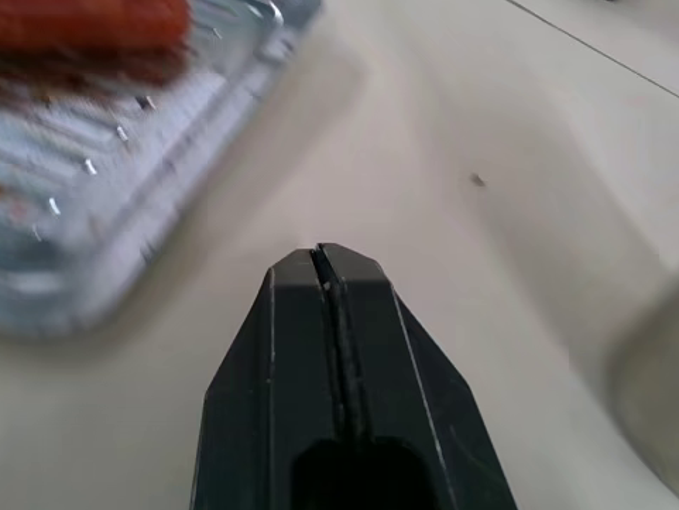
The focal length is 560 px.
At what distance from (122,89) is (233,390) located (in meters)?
0.106

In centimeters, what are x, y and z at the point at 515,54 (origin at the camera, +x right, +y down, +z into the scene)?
(7.1, -8.1, 22.7)

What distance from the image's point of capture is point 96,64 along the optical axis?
0.141 meters

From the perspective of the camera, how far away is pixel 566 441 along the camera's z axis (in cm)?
12.3

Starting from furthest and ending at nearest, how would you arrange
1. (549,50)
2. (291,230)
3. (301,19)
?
(549,50), (301,19), (291,230)

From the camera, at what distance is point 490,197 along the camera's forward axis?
0.164 meters

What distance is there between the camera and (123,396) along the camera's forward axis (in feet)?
0.319

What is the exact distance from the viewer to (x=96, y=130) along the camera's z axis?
0.127 metres

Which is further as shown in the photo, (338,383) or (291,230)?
(291,230)

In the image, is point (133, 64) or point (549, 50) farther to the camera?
point (549, 50)

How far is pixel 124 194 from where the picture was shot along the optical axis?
0.118 metres

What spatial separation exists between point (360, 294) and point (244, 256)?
0.186 ft

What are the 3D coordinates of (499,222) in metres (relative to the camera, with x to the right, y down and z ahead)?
(0.044, -0.009, 0.158)

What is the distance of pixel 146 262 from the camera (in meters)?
0.113

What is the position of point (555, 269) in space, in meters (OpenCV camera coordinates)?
(0.057, 0.004, 0.153)

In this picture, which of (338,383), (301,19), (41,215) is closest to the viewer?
(338,383)

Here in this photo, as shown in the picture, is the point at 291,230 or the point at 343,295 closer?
the point at 343,295

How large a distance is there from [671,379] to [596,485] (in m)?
0.026

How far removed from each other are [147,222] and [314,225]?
0.040m

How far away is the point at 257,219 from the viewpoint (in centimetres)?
13.3

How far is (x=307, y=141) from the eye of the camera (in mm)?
157

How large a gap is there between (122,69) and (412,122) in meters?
0.089
